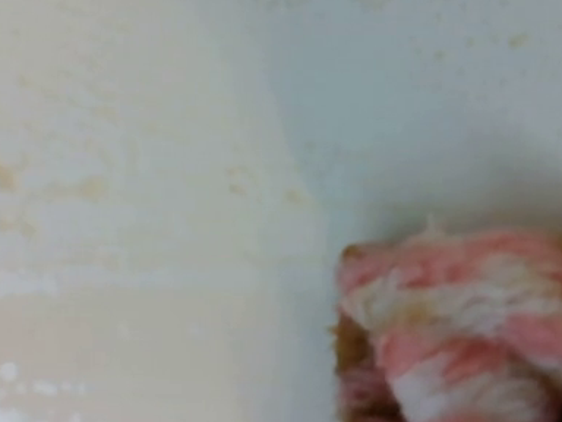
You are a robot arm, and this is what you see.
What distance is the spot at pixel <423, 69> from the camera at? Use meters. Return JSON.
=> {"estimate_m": 0.139}
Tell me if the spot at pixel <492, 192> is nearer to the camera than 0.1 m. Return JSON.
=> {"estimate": false}
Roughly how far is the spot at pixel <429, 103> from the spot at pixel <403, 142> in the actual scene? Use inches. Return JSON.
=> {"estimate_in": 0.3}
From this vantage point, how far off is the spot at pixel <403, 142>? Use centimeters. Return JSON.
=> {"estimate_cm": 14.1}
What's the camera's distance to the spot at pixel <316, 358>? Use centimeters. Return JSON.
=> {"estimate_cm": 14.9}
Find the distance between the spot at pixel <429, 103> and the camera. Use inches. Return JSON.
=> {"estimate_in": 5.5}
